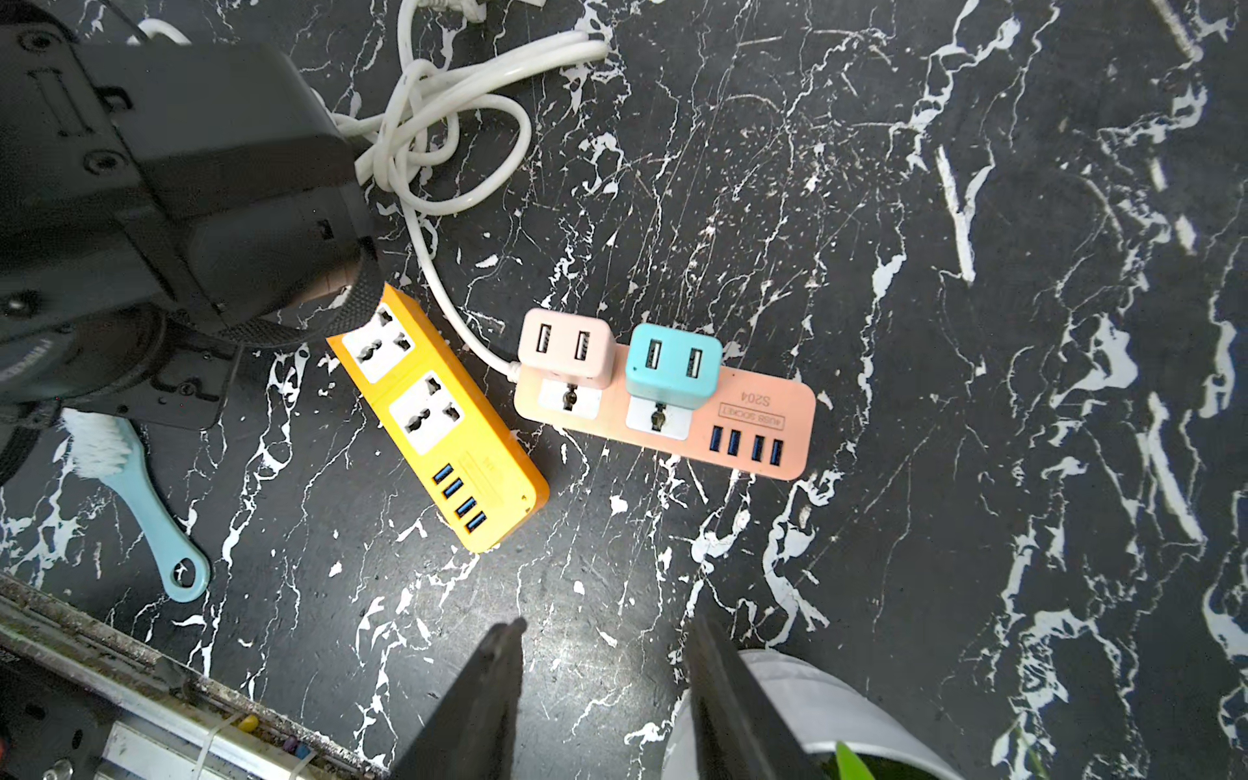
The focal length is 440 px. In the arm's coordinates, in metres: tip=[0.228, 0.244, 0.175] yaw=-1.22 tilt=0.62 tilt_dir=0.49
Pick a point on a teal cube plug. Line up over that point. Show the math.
Teal cube plug: at (673, 361)
Going straight down, the gripper lands at: (637, 530)
Gap right in the picture ≈ 0.019 m
Gap up in the picture ≈ 0.077 m
Picture right, in the arm's axes = (cos(yaw), sin(yaw)) = (cos(-1.22), sin(-1.22)) = (0.344, -0.939)
Picture up, in the arm's axes = (-sin(yaw), cos(yaw)) = (0.939, 0.344)
Move = gap right * picture right + gap up * picture up = 0.019 * (0.344, -0.939) + 0.077 * (0.939, 0.344) = (0.079, 0.009) m
Target = tip + move = (0.228, 0.244) + (0.079, 0.009) = (0.307, 0.253) m
Length of the move = sqrt(0.079^2 + 0.009^2) = 0.080 m
Lined up already (within 0.02 m)? 0.080 >= 0.02, so no
